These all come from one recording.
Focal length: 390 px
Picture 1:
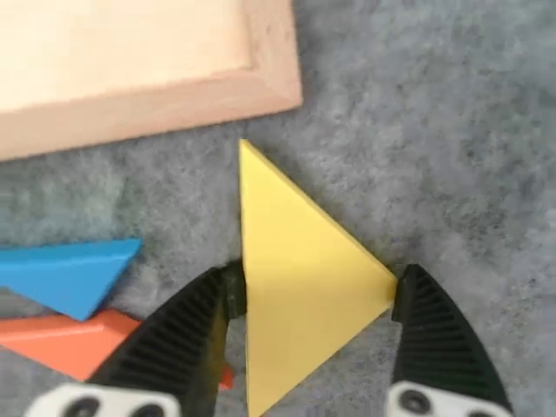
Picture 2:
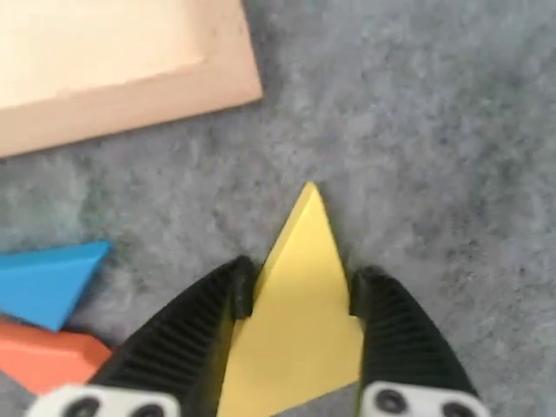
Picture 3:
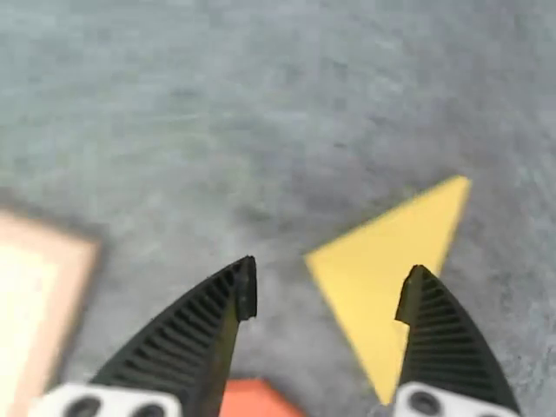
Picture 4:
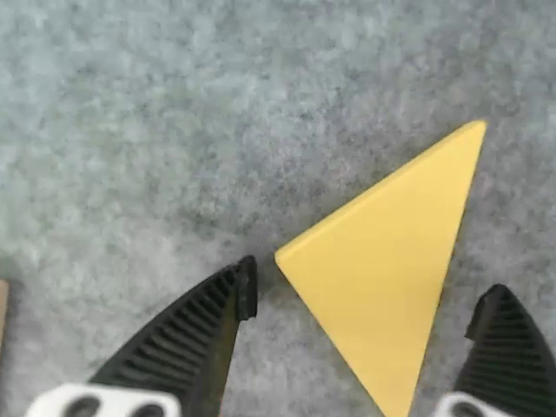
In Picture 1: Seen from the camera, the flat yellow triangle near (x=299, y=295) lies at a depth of 12.1 centimeters.
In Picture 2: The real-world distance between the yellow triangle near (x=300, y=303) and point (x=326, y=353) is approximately 2.2 centimeters.
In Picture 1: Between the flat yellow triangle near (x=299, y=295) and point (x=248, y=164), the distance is 4.4 centimeters.
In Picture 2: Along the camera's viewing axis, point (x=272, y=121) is 10.2 centimeters out.
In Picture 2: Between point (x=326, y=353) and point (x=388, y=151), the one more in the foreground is point (x=388, y=151).
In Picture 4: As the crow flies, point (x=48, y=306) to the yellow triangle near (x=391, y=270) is 10.2 centimeters.
